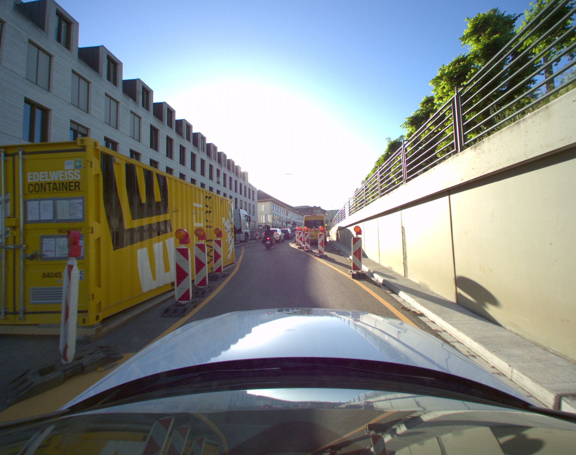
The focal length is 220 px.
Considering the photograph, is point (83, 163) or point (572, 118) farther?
point (83, 163)

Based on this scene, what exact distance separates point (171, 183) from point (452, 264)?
19.5 feet

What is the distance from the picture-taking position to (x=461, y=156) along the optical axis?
3367 mm

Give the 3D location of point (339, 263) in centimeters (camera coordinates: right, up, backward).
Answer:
(196, -150, -882)

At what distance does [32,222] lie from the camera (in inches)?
126

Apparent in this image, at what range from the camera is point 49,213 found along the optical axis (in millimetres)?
3174

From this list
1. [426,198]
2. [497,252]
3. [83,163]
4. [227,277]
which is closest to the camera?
[497,252]

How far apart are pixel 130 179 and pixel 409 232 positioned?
607cm

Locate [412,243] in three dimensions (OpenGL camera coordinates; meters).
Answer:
(2.94, -0.42, -5.26)

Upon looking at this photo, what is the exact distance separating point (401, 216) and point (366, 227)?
3.54m

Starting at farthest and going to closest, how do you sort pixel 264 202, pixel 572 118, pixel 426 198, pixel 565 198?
pixel 264 202, pixel 426 198, pixel 565 198, pixel 572 118

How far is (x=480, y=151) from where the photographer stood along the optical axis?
3.01m

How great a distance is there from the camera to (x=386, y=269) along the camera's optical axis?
262 inches

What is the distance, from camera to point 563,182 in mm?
2162

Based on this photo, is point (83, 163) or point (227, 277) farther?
point (227, 277)

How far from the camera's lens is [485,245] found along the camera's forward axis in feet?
10.2

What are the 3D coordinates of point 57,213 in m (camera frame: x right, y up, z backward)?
(-3.47, 0.18, -3.19)

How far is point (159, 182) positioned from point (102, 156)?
1268mm

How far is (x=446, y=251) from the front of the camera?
13.1ft

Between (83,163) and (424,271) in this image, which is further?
(424,271)

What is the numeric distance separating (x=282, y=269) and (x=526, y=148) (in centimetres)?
662

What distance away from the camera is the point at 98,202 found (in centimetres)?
318

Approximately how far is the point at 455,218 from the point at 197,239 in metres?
5.78
